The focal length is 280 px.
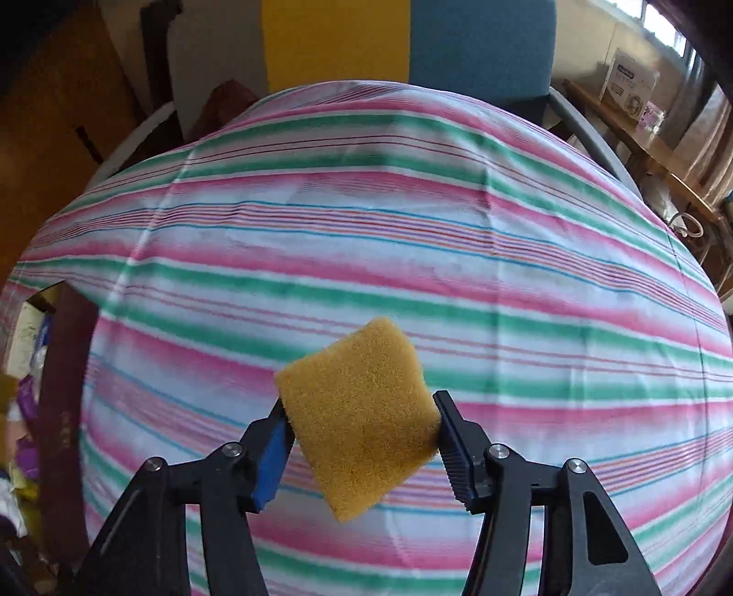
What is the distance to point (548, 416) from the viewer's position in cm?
15.1

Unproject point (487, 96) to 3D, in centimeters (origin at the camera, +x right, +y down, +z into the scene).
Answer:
(30.7, -56.1, 48.5)

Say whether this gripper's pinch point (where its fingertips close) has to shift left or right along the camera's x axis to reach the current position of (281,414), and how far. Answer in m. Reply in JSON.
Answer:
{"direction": "left", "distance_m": 0.033}

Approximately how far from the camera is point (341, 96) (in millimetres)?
233

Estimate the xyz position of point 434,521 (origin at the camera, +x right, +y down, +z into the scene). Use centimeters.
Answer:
(4.1, 11.8, 13.0)

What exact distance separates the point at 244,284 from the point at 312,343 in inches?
2.88

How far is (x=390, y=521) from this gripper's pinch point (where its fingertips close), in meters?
0.081

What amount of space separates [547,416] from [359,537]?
141 mm

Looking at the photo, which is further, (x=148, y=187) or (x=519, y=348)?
(x=148, y=187)

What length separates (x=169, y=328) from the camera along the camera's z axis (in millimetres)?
184

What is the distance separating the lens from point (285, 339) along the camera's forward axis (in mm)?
180

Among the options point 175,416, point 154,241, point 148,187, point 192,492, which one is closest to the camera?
point 192,492

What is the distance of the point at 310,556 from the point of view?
0.122 metres

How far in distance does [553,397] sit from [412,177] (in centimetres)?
20.7

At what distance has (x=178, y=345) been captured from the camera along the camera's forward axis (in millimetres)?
179

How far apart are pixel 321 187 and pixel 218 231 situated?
3.98 inches

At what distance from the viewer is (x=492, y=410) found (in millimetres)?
156

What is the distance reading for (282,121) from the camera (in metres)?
0.236

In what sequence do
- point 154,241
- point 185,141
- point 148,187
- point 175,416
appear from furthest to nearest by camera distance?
point 185,141 > point 148,187 > point 154,241 > point 175,416

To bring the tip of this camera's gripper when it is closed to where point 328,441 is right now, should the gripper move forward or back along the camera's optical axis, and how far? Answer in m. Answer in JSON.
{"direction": "back", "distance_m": 0.033}

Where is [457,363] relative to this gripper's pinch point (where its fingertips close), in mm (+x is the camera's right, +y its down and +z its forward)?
(58, -9, 41)

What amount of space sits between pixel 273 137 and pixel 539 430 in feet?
1.149

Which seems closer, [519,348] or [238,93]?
[519,348]

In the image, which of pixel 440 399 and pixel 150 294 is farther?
pixel 150 294

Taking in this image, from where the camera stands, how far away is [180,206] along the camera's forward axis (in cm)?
24.1

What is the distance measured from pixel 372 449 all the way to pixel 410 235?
16.2 cm

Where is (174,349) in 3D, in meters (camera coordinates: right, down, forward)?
(-0.144, 0.022, 0.178)
